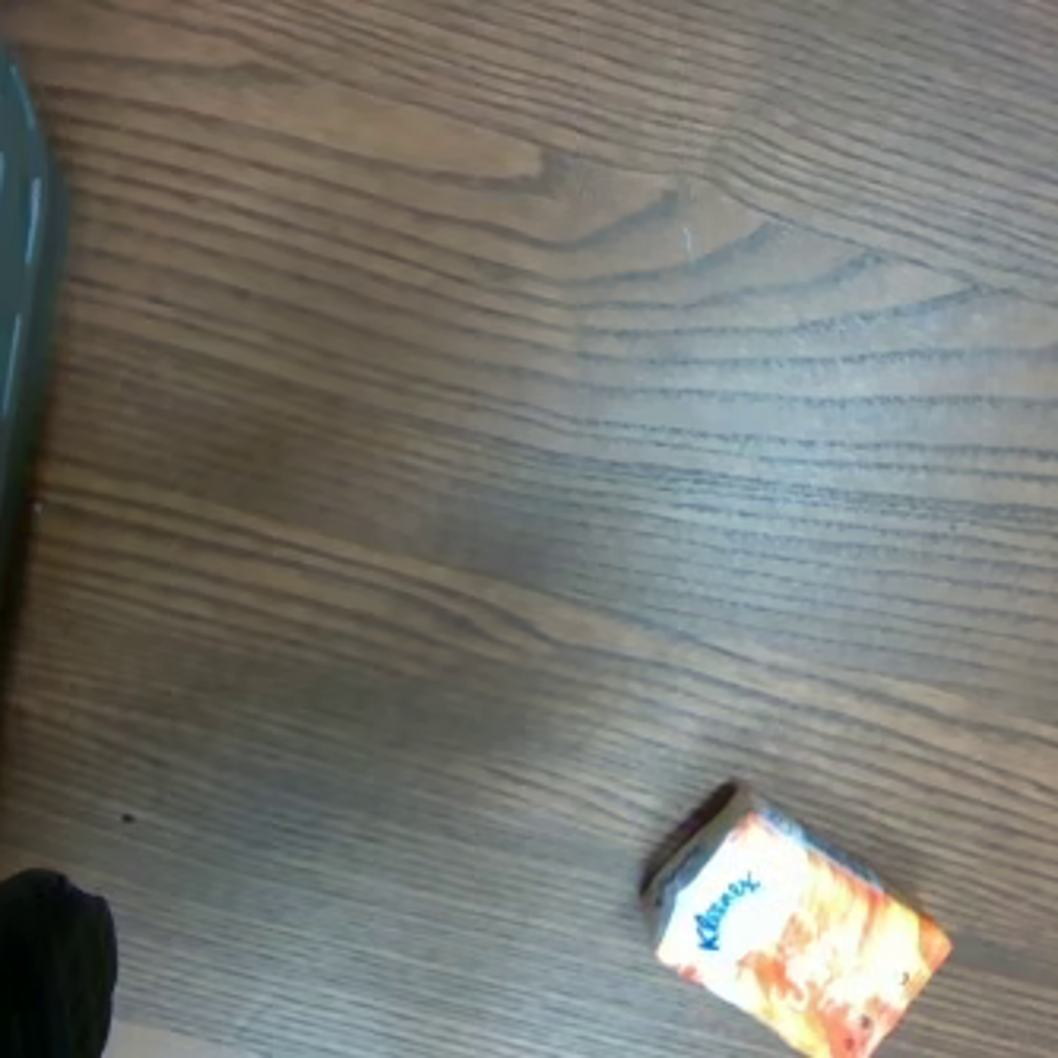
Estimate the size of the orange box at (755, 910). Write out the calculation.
Actual size ≈ 8.1 cm
Edge pixels: (669, 850), (900, 1012)
Size in the image = √((900 − 669)² + (1012 − 850)²) = 282 px
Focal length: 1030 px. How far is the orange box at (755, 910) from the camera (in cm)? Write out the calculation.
Depth = focal length × actual size ÷ size in the image = 1030 × 8.1 ÷ 282 = 29.6 cm
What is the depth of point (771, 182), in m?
0.30
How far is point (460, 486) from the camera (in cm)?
30.1
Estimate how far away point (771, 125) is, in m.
0.29
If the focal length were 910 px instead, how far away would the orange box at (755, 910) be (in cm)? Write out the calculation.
Depth = focal length × actual size ÷ size in the image = 910 × 8.1 ÷ 282 = 26.1 cm
